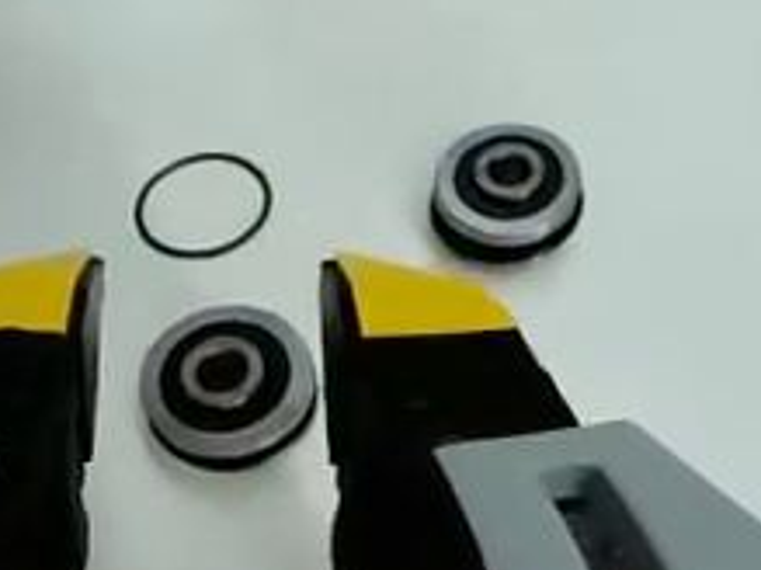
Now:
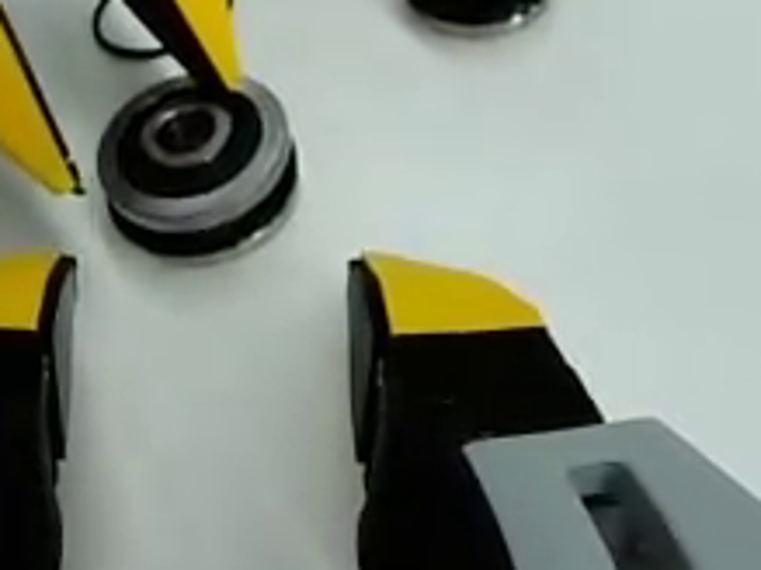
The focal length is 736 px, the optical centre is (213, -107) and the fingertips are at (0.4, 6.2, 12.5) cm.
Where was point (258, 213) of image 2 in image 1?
[282, 441]
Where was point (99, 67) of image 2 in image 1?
[143, 268]
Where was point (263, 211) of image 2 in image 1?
[286, 439]
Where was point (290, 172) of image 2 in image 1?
[312, 404]
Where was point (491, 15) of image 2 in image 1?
[514, 256]
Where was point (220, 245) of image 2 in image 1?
[247, 463]
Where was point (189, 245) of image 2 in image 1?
[220, 463]
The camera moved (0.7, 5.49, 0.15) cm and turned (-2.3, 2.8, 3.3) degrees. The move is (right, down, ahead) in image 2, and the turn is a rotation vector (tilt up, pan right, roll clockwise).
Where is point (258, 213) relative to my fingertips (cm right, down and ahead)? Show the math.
In image 1: (282, 441)
Lens distortion: too large to triangulate
Depth ~ 13.6 cm
Right of the camera ~ 0.9 cm
Down from the camera ~ 6.4 cm
Offset = (right, down, depth) - fingertips = (0.9, 6.4, 13.6) - (0.4, 6.2, 12.5) = (0.5, 0.2, 1.1) cm
Between the fingers? maybe
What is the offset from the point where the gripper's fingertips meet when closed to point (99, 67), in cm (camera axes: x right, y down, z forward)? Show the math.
In image 1: (143, 268)
Lens distortion: too large to triangulate
Depth ~ 20.2 cm
Right of the camera = (x - centre x) * depth / focal length = (99 - 213) * 20.2 / 736 = -3.1 cm
Down from the camera = (y - centre y) * depth / focal length = (67 - (-107)) * 20.2 / 736 = 4.8 cm
Offset = (right, down, depth) - fingertips = (-3.1, 4.8, 20.2) - (0.4, 6.2, 12.5) = (-3.5, -1.4, 7.7) cm
Between the fingers? no
